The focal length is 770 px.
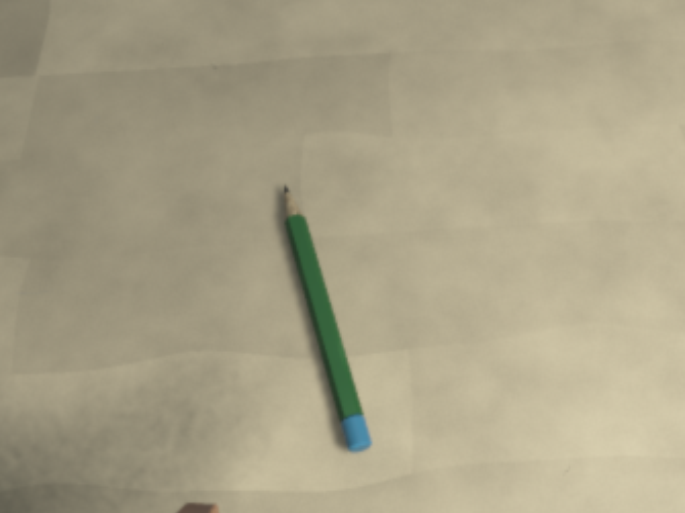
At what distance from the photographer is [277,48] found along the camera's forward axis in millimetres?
395

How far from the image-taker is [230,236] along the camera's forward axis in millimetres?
343

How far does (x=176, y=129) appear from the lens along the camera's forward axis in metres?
0.375

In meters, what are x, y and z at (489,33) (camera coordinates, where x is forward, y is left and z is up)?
(0.387, -0.074, 0.112)

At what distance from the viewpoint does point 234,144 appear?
368 mm

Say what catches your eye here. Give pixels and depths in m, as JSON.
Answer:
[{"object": "pencil", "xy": [326, 330], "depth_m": 0.307}]

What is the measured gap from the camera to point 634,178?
33.7 cm

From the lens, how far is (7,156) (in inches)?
14.80

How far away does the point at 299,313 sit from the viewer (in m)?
0.321

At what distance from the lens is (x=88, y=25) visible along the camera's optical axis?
41.3cm
